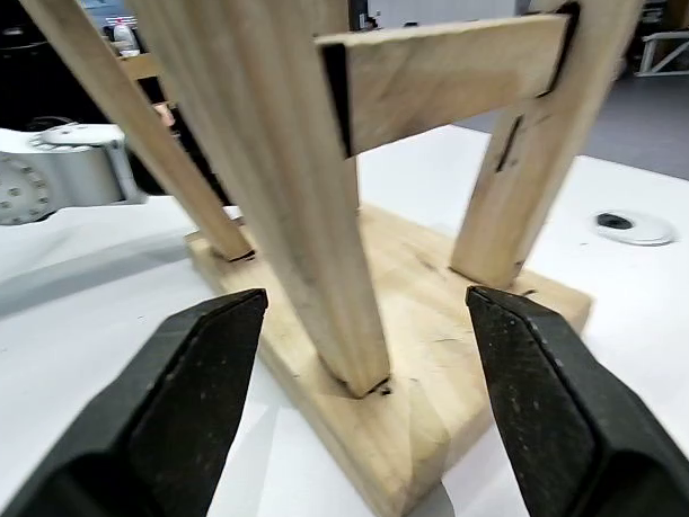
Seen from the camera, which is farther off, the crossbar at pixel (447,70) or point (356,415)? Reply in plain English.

Checking the crossbar at pixel (447,70) against point (356,415), the farther from the camera turns out to be point (356,415).

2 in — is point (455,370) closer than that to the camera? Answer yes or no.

No

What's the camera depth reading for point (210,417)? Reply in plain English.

From the look of it, point (210,417) is 2.7 in from the camera.

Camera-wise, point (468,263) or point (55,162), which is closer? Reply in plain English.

Of the two, point (468,263) and point (55,162), the one nearest the camera is point (468,263).

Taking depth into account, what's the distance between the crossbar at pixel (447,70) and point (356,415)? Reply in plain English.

The straight-line distance between the crossbar at pixel (447,70) and point (356,415) is 4.6 in.

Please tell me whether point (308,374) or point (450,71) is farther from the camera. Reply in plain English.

Of point (308,374) and point (450,71), the more remote from the camera is point (308,374).

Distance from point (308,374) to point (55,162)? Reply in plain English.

Point (308,374) lies at a distance from point (55,162) of about 10.1 in.

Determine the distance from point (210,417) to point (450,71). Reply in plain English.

The distance of point (210,417) from point (450,71) is about 4.0 in.

